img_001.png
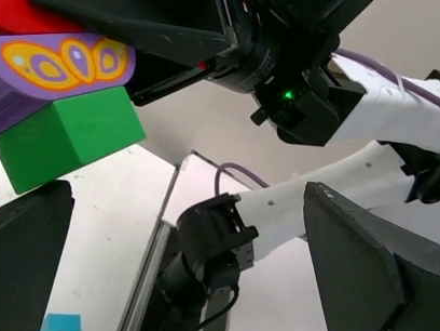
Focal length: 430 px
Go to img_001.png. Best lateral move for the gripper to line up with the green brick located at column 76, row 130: left.
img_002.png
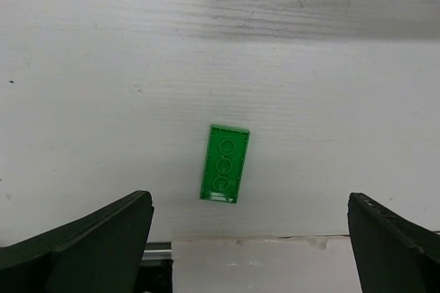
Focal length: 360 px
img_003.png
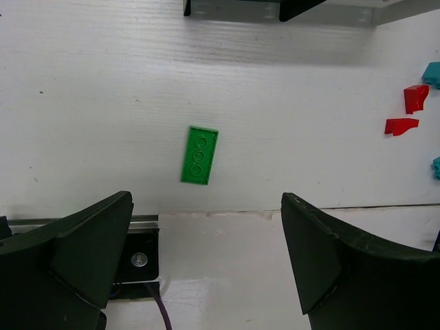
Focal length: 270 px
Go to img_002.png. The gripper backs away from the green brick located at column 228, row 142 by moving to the right.
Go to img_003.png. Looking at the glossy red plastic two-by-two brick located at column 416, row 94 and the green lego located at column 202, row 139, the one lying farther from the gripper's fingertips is the glossy red plastic two-by-two brick.
